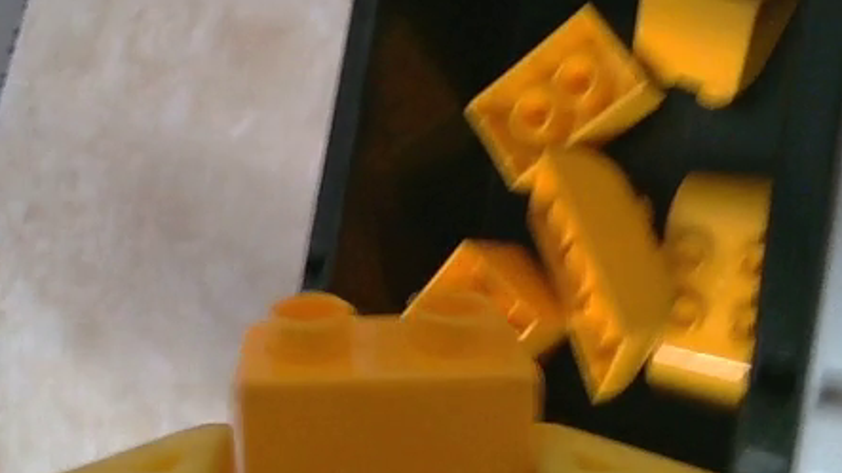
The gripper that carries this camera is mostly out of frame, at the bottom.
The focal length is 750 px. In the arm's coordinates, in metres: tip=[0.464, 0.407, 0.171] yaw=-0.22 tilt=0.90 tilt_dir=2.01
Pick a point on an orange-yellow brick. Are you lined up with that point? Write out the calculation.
Orange-yellow brick: at (388, 445)
Where the gripper would land if it went straight down: (376, 461)
Error right in the picture ≈ 0.011 m
Error up in the picture ≈ 0.005 m
Picture right, in the arm's axes = (cos(yaw), sin(yaw)) = (cos(-0.22), sin(-0.22)) = (0.976, -0.218)
Picture up, in the arm's axes = (-sin(yaw), cos(yaw)) = (0.218, 0.976)
Move = error right × picture right + error up × picture up = 0.011 × (0.976, -0.218) + 0.005 × (0.218, 0.976) = (0.012, 0.002) m
New position = tip + move = (0.464, 0.407) + (0.012, 0.002) = (0.476, 0.409) m
Distance to move = √(0.012² + 0.002²) = 0.012 m
Lined up (within 0.02 m)? 0.012 < 0.02, so yes
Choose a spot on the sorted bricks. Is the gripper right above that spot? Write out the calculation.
Sorted bricks: at (561, 105)
Where the gripper would land if it went straight down: (376, 461)
Error right in the picture ≈ -0.027 m, after correcting for the viewing angle (in raw pixels, the point is right of the landing spot)
Error up in the picture ≈ 0.084 m
Picture right, in the arm's axes = (cos(yaw), sin(yaw)) = (cos(-0.22), sin(-0.22)) = (0.976, -0.218)
Picture up, in the arm's axes = (-sin(yaw), cos(yaw)) = (0.218, 0.976)
Move = error right × picture right + error up × picture up = -0.027 × (0.976, -0.218) + 0.084 × (0.218, 0.976) = (-0.008, 0.088) m
New position = tip + move = (0.464, 0.407) + (-0.008, 0.088) = (0.456, 0.495) m
Distance to move = √((-0.008)² + 0.088²) = 0.088 m
Lined up (within 0.02 m)? 0.088 ≥ 0.02, so no
